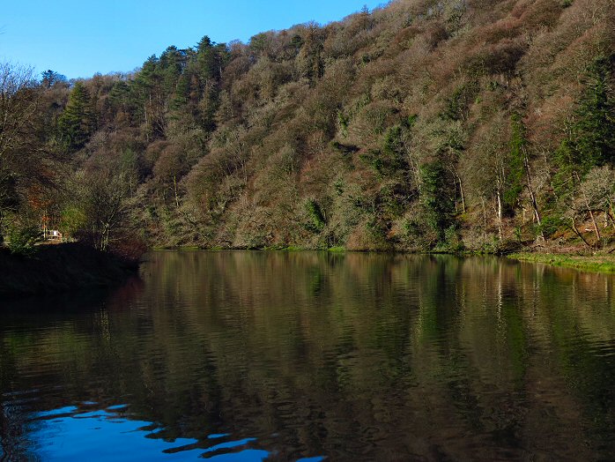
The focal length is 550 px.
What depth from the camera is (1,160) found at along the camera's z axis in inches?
1166

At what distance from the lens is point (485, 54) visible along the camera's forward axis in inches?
2965

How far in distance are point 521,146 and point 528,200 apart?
622cm

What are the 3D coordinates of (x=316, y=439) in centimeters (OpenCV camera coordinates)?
(15, 337, 895)

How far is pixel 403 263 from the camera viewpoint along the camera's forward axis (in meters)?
48.1

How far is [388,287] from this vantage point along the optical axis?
30.0m

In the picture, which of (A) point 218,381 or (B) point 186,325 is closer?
(A) point 218,381

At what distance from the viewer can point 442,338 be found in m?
16.6

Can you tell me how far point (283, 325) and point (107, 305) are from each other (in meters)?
10.8

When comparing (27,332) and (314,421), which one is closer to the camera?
(314,421)

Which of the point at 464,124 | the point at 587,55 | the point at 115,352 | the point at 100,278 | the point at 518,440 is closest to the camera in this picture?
the point at 518,440

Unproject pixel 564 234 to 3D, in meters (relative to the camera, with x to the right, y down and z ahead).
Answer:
(22.61, 0.27, 48.72)

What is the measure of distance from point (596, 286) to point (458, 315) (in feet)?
37.2

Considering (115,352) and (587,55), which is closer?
(115,352)

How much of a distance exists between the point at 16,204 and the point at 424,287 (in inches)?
916

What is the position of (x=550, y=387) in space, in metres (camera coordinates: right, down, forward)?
(5.02, 3.24, 11.45)

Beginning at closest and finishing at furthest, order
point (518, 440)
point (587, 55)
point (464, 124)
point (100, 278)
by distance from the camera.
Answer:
1. point (518, 440)
2. point (100, 278)
3. point (587, 55)
4. point (464, 124)

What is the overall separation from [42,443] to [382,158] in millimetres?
67640

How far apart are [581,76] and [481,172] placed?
1379 cm

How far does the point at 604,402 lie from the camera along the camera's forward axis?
10516 millimetres

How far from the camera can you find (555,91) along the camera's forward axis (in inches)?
2334

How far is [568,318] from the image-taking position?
766 inches

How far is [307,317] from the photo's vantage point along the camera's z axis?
818 inches
